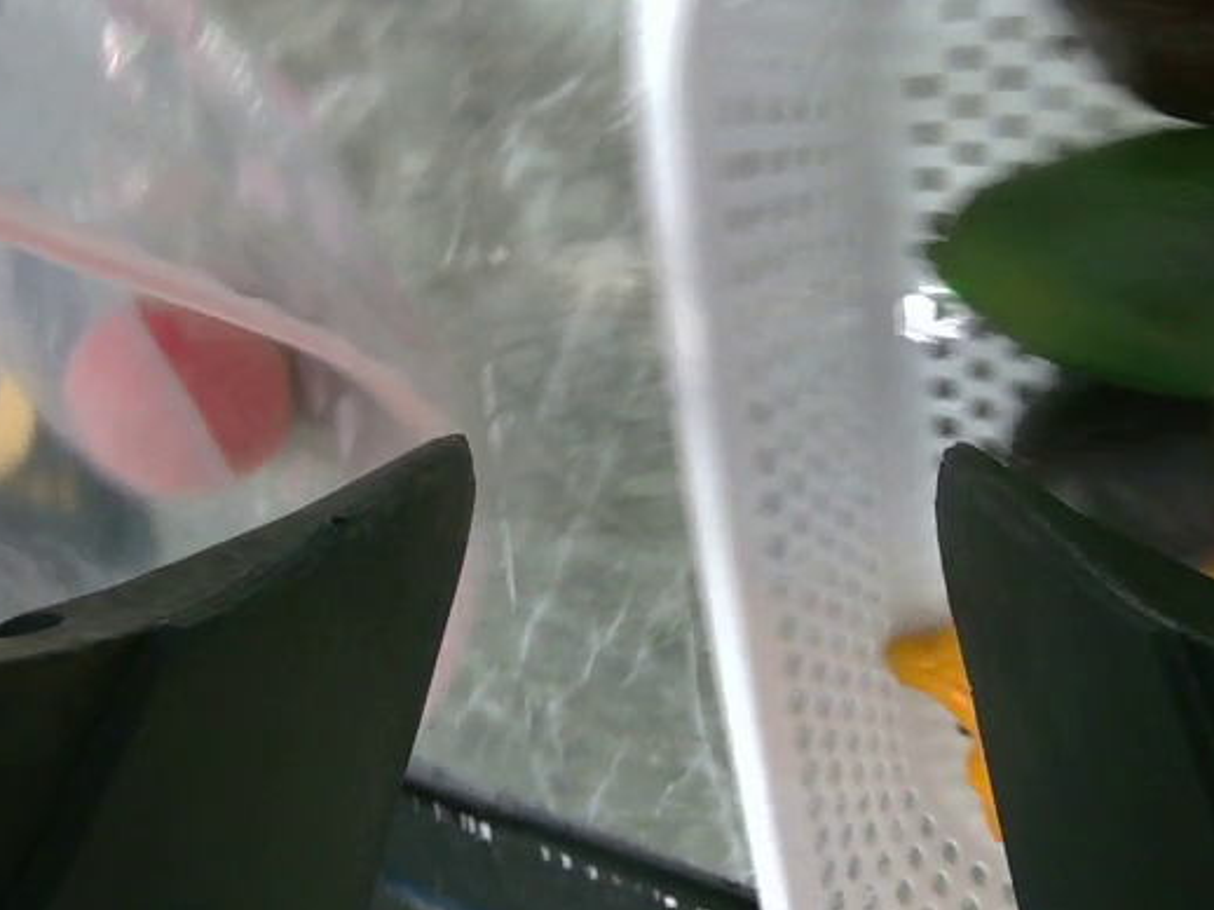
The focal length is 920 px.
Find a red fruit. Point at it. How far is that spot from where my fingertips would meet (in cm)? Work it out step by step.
Where the fingertips would meet: pixel (697, 464), depth ≈ 14.9 cm
Red fruit: pixel (179, 395), depth ≈ 32.6 cm
Forward = object depth − fingertip depth = 32.6 − 14.9 = 17.7 cm
Right of the fingertips ≈ -19.1 cm
Down from the fingertips ≈ -0.2 cm
Straight-line distance = √(forward² + right² + down²) = √(17.7² + (-19.1)² + (-0.2)²) = 26.0 cm
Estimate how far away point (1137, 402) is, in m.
0.207
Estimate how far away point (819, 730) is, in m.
0.251
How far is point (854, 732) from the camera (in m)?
0.270
